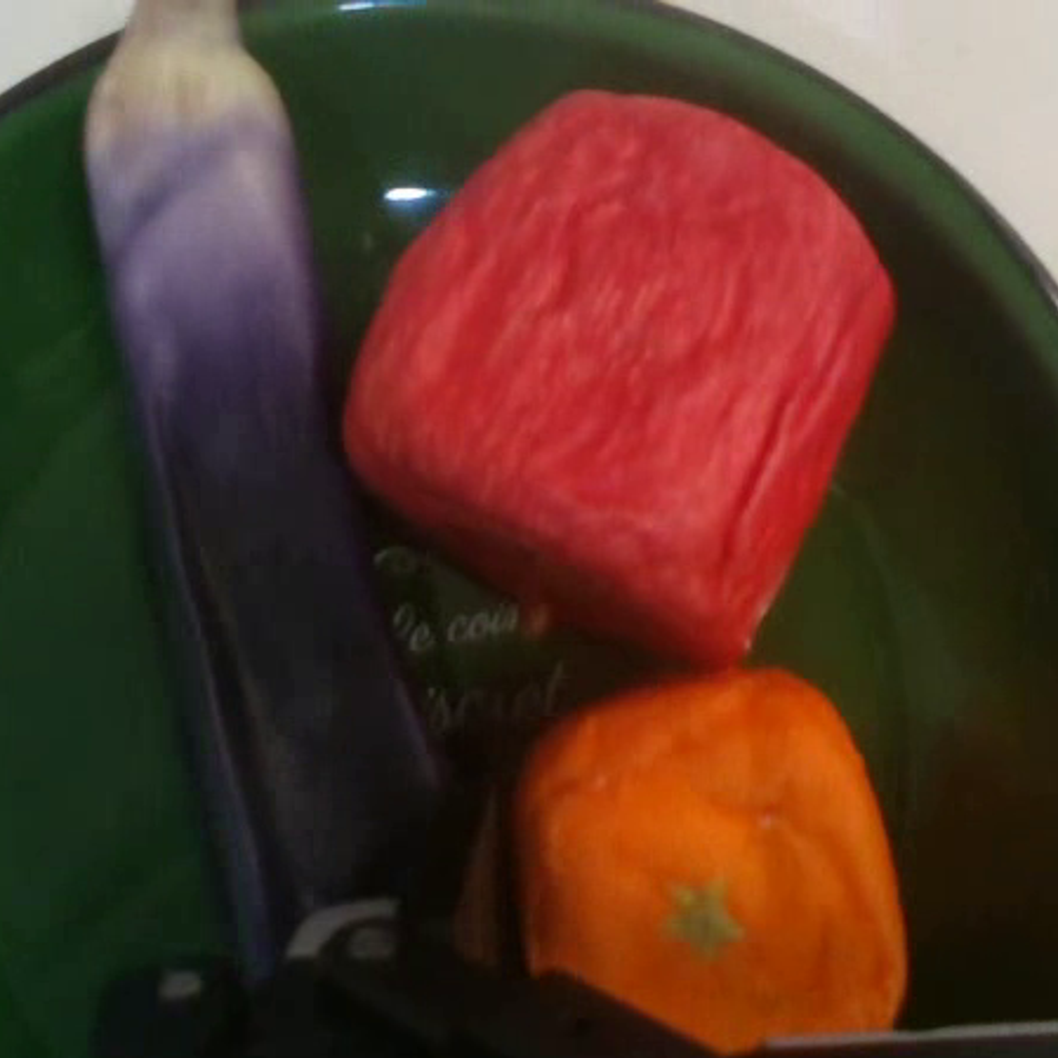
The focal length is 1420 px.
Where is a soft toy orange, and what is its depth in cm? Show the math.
Position in the image: (710, 873)
Edge pixels: (522, 895), (885, 837)
Apparent size = √((885 - 522)² + (895 - 837)²) = 368 px
Actual size ≈ 5.0 cm
Distance from the camera = focal length × actual size / apparent size = 1420 × 5.0 / 368 = 19.3 cm
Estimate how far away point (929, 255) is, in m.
0.219
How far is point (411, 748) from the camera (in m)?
0.218
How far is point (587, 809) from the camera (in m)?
0.192
